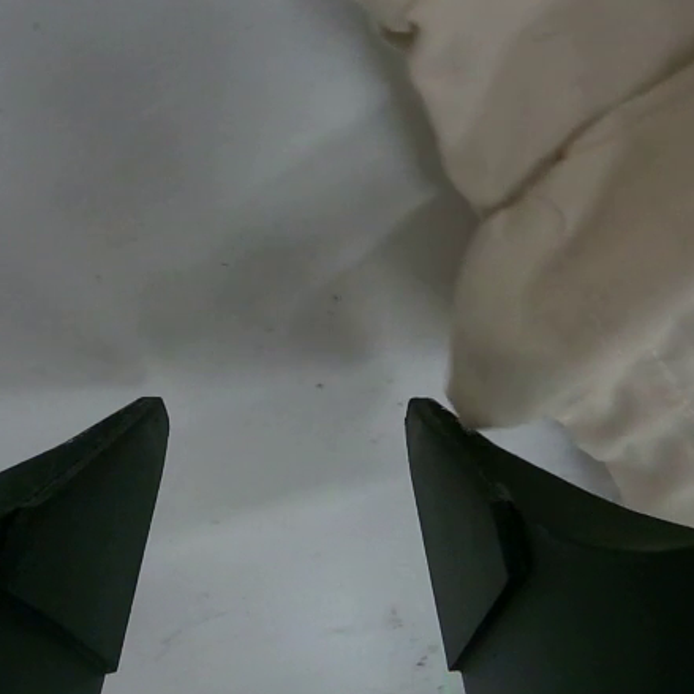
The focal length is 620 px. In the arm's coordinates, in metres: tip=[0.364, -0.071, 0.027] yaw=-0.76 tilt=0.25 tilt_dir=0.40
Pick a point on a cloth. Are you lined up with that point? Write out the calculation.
Cloth: pixel (625, 105)
Where the gripper would land: (278, 371)
Gap right in the picture ≈ 0.064 m
Gap up in the picture ≈ 0.071 m
Picture right, in the arm's axes = (cos(yaw), sin(yaw)) = (cos(-0.76), sin(-0.76)) = (0.725, -0.689)
Picture up, in the arm's axes = (-sin(yaw), cos(yaw)) = (0.689, 0.725)
Move = gap right × picture right + gap up × picture up = 0.064 × (0.725, -0.689) + 0.071 × (0.689, 0.725) = (0.095, 0.007) m
Target = tip + move = (0.364, -0.071) + (0.095, 0.007) = (0.459, -0.064) m
Length of the move = √(0.095² + 0.007²) = 0.095 m
Lined up (within 0.02 m)? 0.095 ≥ 0.02, so no
